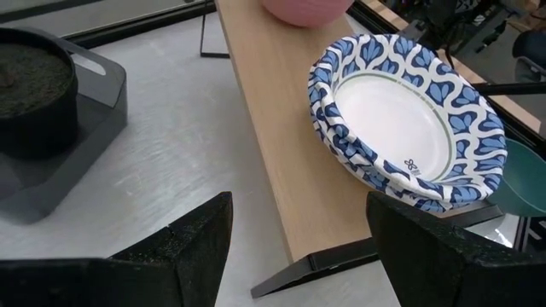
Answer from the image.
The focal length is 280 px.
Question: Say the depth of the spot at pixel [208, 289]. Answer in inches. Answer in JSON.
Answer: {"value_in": 3.1}

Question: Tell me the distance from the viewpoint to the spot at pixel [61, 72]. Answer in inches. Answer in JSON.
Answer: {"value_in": 10.9}

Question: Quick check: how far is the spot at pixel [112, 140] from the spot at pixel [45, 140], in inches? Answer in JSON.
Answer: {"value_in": 3.2}

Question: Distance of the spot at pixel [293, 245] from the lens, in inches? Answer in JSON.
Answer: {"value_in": 8.2}

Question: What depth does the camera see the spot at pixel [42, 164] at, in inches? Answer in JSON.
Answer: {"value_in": 12.2}

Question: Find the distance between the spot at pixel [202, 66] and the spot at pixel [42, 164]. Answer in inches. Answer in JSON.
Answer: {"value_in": 11.2}

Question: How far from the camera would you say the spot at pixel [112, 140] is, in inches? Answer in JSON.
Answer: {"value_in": 14.4}

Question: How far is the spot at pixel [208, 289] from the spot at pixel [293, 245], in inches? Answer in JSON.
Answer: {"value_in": 5.4}

